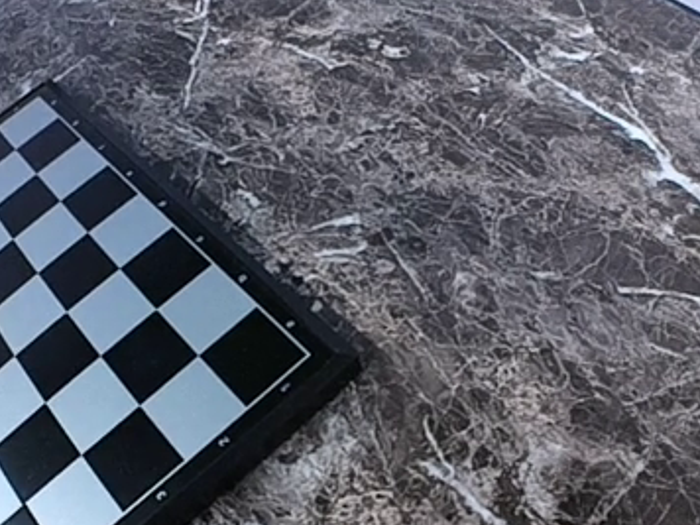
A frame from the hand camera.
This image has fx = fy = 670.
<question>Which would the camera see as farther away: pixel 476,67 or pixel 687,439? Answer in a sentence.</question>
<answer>I think pixel 476,67.</answer>
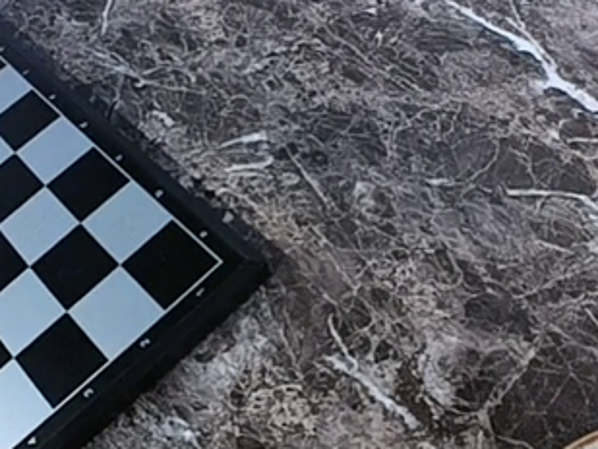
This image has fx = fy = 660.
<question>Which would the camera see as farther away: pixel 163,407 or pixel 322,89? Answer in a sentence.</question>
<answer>I think pixel 322,89.</answer>
